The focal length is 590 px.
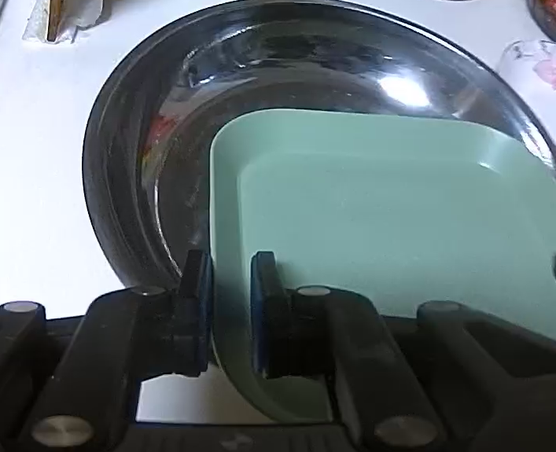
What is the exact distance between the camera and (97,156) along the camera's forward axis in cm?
21.3

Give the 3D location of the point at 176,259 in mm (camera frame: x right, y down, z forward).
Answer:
(-37, 13, 215)

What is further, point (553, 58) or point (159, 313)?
point (553, 58)

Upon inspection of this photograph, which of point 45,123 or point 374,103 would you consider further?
point 374,103

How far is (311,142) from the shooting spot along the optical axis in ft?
0.720

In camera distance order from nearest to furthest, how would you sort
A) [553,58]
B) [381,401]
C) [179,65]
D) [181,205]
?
[381,401] < [181,205] < [179,65] < [553,58]

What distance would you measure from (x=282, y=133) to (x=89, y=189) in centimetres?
7.4

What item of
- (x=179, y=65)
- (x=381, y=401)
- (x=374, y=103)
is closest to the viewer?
(x=381, y=401)

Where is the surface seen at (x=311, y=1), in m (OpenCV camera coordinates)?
(0.018, -0.116, 0.290)

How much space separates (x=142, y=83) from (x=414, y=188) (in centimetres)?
12.2

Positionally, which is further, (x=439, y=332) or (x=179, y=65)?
(x=179, y=65)

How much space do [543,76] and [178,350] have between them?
32.3 centimetres

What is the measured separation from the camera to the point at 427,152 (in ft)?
0.752

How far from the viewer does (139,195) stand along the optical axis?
0.719ft

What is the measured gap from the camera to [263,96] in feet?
0.907

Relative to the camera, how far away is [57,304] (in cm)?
21.4

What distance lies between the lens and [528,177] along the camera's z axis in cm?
22.2

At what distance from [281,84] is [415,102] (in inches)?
2.73

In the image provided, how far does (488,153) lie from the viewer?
9.13 inches

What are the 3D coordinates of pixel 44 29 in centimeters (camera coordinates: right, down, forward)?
(-13.0, -10.6, 29.4)

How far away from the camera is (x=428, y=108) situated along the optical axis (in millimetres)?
286

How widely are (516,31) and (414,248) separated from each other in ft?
0.856

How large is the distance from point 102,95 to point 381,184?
0.385 feet
